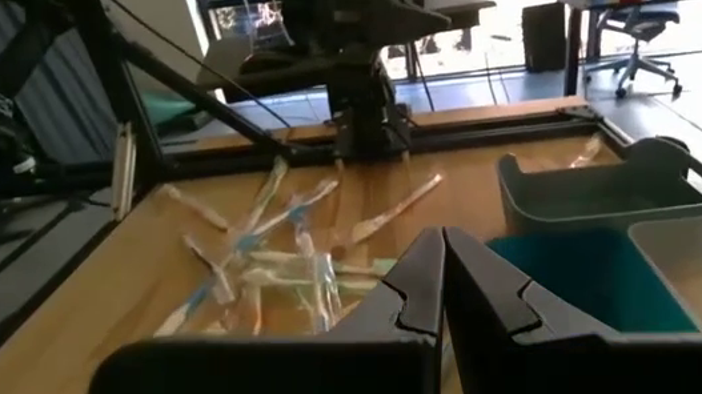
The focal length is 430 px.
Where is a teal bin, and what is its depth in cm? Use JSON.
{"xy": [589, 265], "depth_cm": 39.9}
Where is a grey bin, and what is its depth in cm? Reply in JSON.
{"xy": [633, 192], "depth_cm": 51.4}
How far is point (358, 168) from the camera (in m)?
0.68
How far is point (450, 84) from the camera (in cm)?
376.0
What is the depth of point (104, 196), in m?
0.67
